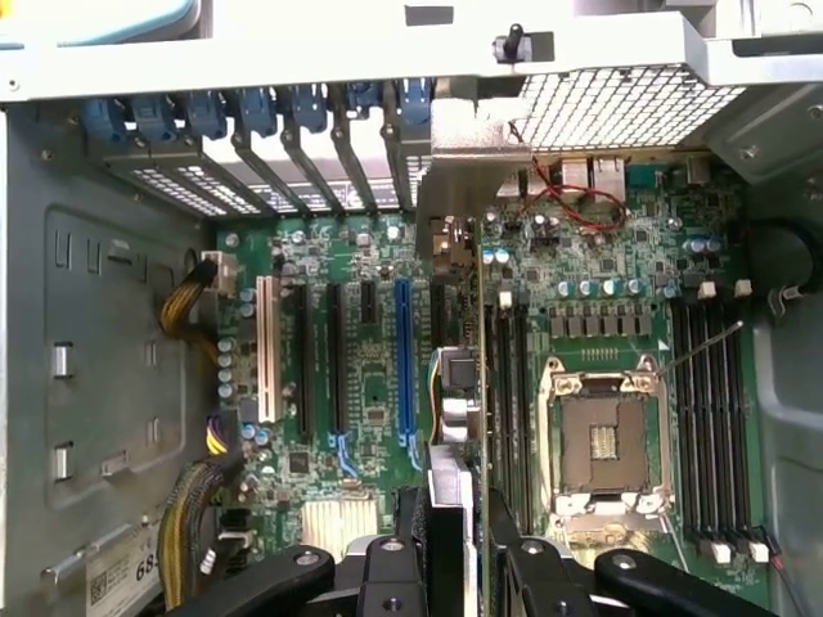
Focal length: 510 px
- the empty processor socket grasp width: 4.8 centimeters.
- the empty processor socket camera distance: 29.9 centimeters.
